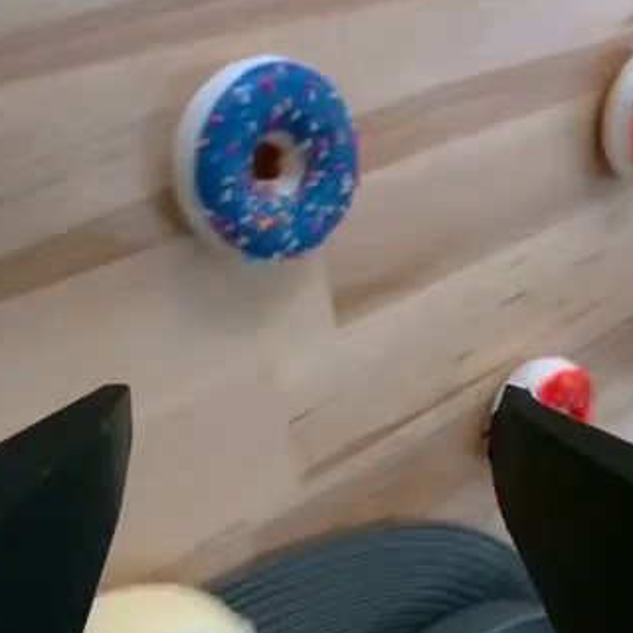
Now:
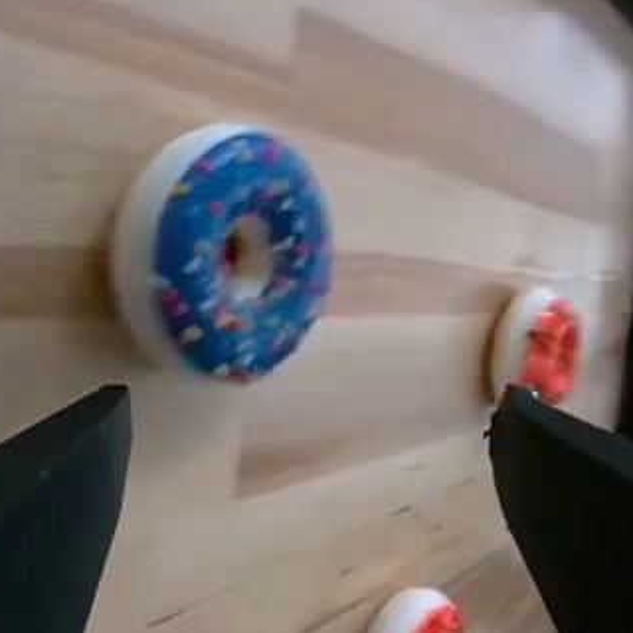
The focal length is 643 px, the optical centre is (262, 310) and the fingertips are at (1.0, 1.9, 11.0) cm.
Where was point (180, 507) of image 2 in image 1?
[290, 343]
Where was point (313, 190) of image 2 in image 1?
[320, 91]
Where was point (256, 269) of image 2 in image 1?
[291, 166]
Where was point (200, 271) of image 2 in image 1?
[233, 199]
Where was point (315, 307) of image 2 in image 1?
[347, 184]
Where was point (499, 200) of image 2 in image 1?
out of view
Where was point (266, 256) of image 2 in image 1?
[295, 156]
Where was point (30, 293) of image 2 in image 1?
[131, 236]
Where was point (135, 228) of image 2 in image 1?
[183, 175]
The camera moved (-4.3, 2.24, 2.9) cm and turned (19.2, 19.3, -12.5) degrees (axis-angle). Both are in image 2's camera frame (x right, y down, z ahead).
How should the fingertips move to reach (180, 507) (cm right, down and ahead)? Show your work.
In image 1: (290, 343)
Lens distortion: small
With the camera's turn undone = (290, 343) rotated by (-19.2, -19.3, 12.5) degrees = (25, 559)
Shift in x = 25 - 180 = -155 px
Pixels from centre = 25 - 262 = -237 px
Depth = (focal length * move right - pixels from centre * move ahead) / shift = (643 * (-4.3) - (-237) * 2.9) / (-155) = (-2764.9 - (-687.3)) / (-155) = -2077.6 / (-155) = 13.4 cm
Right of the camera = (x - centre x) * depth / focal length = (180 - 262) * 13.4 / 643 = -1.7 cm
Down from the camera = (y - centre y) * depth / focal length = (507 - 310) * 13.4 / 643 = 4.1 cm
From the fingertips = (right, down, depth) - fingertips = (-1.7, 4.1, 13.4) - (1.0, 1.9, 11.0) = (-2.7, 2.2, 2.4) cm
Between the fingers? no
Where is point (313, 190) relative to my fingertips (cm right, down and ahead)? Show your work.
In image 1: (320, 91)
Lens distortion: small
With the camera's turn undone = (320, 91) rotated by (-19.2, -19.3, 12.5) degrees = (124, 306)
Shift in x = 124 - 313 = -189 px
Pixels from centre = 124 - 262 = -138 px
Depth = (focal length * move right - pixels from centre * move ahead) / shift = (643 * (-4.3) - (-138) * 2.9) / (-189) = (-2764.9 - (-400.2)) / (-189) = -2364.7 / (-189) = 12.5 cm
Right of the camera = (x - centre x) * depth / focal length = (313 - 262) * 12.5 / 643 = 1.0 cm
Down from the camera = (y - centre y) * depth / focal length = (190 - 310) * 12.5 / 643 = -2.3 cm
From the fingertips = (right, down, depth) - fingertips = (1.0, -2.3, 12.5) - (1.0, 1.9, 11.0) = (0.0, -4.2, 1.5) cm
Between the fingers? no
